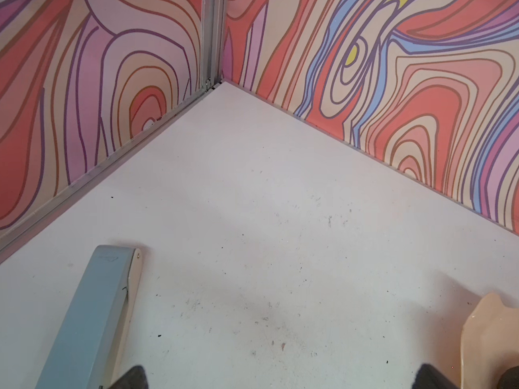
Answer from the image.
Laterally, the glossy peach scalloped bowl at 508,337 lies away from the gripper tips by 0.314m to the right.
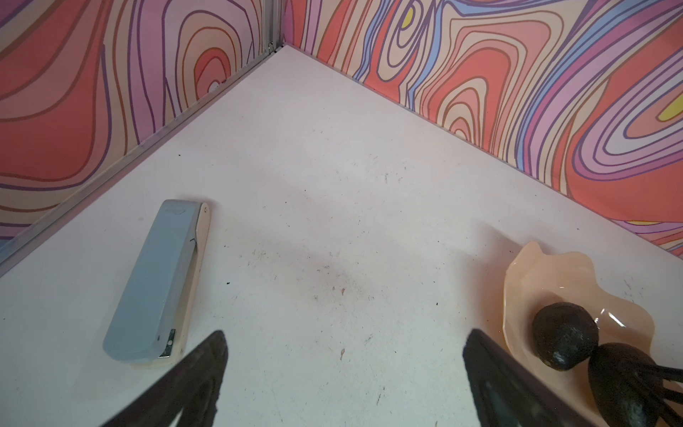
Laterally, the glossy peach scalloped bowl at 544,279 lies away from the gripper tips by 0.306m to the right.
